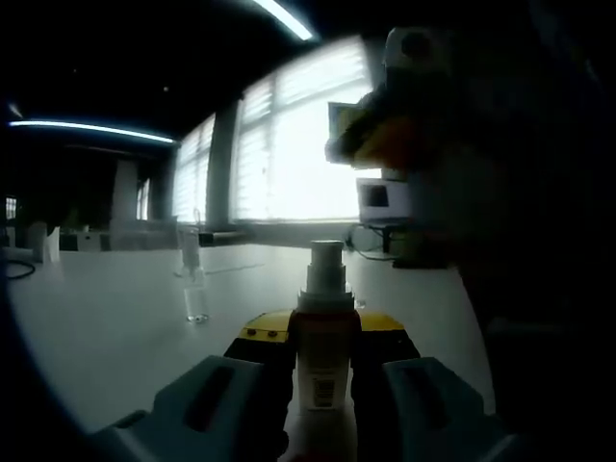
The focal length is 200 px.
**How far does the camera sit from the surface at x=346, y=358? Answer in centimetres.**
About 9.2 centimetres from the camera.

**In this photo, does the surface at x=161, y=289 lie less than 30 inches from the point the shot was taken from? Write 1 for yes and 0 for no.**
1

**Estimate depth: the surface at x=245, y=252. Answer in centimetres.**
Around 93.5 centimetres.

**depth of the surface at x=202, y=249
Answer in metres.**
I'd estimate 0.956 metres.

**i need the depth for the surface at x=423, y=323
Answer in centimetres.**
Its depth is about 20.8 centimetres.

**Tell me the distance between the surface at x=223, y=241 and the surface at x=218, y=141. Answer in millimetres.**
~1603 millimetres

